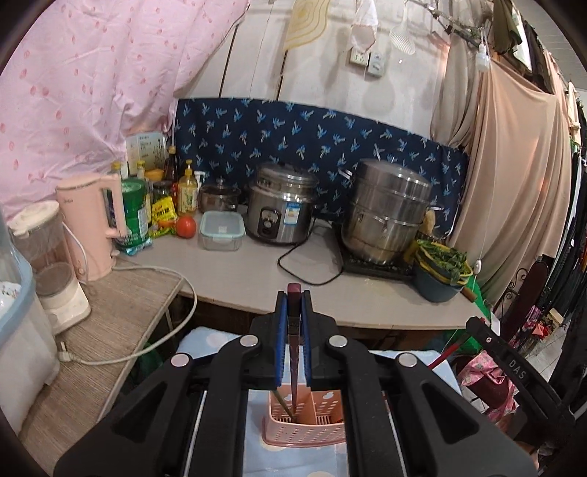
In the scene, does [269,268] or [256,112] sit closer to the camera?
[269,268]

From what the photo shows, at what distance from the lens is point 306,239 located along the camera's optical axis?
2.831 ft

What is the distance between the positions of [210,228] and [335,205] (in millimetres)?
607

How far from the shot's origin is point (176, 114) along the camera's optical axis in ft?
2.721

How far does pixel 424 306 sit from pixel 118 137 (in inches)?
47.56

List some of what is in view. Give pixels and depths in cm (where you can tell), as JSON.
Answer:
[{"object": "pink perforated utensil holder", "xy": [306, 422]}, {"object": "blender", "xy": [55, 272]}, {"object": "dark maroon chopstick", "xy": [294, 341], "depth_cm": 12.0}, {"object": "tomato", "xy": [185, 226], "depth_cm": 68.7}, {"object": "grey counter", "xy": [257, 272], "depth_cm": 63.4}, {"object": "plastic food box", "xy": [222, 230], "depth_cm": 67.6}]

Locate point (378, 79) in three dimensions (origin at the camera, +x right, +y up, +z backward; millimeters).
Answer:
(404, 760, -828)

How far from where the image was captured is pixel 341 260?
783mm

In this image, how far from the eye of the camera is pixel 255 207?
2.420ft

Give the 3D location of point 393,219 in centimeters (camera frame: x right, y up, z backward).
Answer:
(29.8, 5.5, -62.4)

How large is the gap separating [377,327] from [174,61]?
1.140m

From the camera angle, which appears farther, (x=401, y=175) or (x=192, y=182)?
(x=192, y=182)

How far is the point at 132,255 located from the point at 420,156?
3.919ft

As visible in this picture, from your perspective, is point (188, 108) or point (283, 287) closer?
point (283, 287)

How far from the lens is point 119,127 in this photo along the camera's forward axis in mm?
548

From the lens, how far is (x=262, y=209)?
721 mm

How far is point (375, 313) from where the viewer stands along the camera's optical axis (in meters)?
0.563

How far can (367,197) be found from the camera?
2.143 ft
